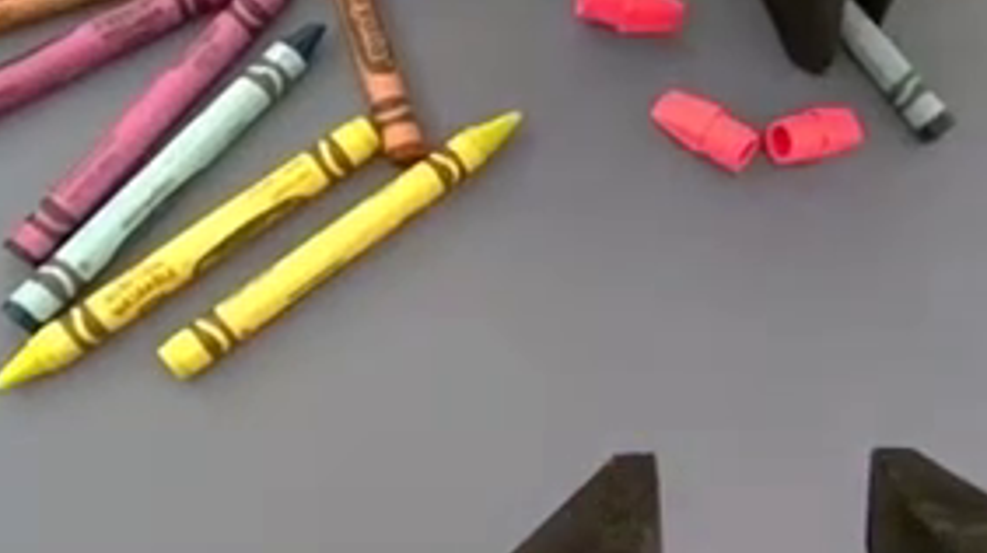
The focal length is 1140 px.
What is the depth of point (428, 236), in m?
0.252
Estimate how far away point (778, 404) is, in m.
0.259
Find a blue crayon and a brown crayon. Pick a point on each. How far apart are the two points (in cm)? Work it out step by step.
Blue crayon: pixel (271, 75), depth ≈ 24.6 cm
Brown crayon: pixel (393, 120), depth ≈ 25.0 cm
Offset in the image plane ≈ 2.7 cm
Depth offset = 25.0 - 24.6 = 0.4 cm
Total distance = √(offset in the image plane² + depth offset²) = √(2.7² + 0.4²) = 2.7 cm
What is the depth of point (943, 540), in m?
0.083
